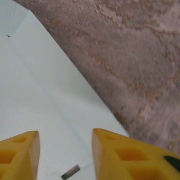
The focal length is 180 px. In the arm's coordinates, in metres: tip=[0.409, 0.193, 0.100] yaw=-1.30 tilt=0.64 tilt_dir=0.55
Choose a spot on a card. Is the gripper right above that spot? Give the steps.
Card: pixel (8, 98)
Going straight down, the gripper lands at: (82, 121)
Offset right in the image ≈ -0.077 m
Offset up in the image ≈ 0.025 m
Image right, in the arm's axes = (cos(yaw), sin(yaw)) = (cos(-1.30), sin(-1.30)) = (0.267, -0.964)
Image up, in the arm's axes = (-sin(yaw), cos(yaw)) = (0.964, 0.267)
Move = offset right × image right + offset up × image up = -0.077 × (0.267, -0.964) + 0.025 × (0.964, 0.267) = (0.004, 0.081) m
New position = tip + move = (0.409, 0.193) + (0.004, 0.081) = (0.413, 0.274) m
Distance to move = √(0.004² + 0.081²) = 0.081 m
Lined up (within 0.02 m)? 0.081 ≥ 0.02, so no
